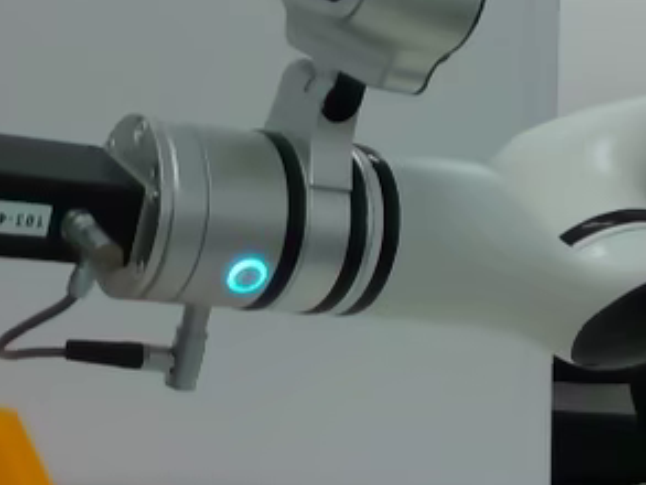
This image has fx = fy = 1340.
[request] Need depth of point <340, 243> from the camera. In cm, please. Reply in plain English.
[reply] Seen from the camera, point <340, 243> lies at a depth of 48 centimetres.
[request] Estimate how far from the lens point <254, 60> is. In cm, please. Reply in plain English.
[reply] The distance from the camera to point <254, 60> is 85 centimetres.
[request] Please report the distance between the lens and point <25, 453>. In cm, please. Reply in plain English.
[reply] The z-distance from the camera to point <25, 453> is 57 centimetres.
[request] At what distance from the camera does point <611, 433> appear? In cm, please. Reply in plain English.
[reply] Point <611, 433> lies at roughly 256 centimetres from the camera.
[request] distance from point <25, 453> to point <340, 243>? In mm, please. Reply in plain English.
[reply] From point <25, 453> to point <340, 243> it is 187 millimetres.
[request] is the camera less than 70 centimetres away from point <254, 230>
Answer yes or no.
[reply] yes
